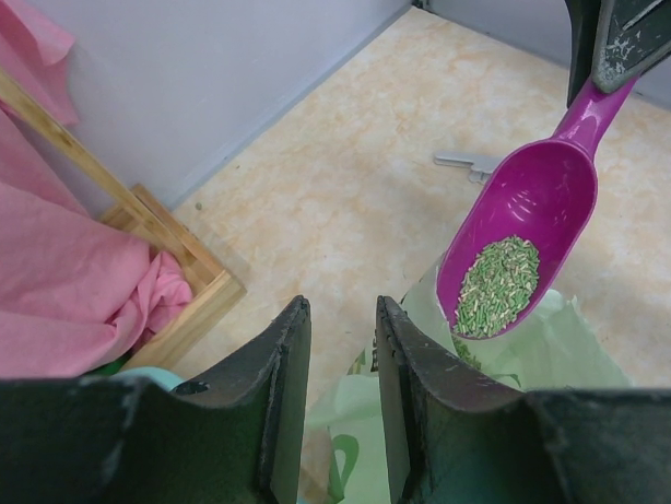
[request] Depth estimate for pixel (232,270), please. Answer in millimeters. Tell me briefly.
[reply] About 593 mm.
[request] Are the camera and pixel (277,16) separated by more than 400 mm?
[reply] yes
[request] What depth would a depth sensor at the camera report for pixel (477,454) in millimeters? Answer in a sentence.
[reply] I'd say 45 mm.
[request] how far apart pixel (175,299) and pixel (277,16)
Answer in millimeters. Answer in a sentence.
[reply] My estimate is 437 mm.
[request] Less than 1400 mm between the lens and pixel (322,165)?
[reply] yes
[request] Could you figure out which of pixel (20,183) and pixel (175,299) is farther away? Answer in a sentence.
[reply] It's pixel (175,299).
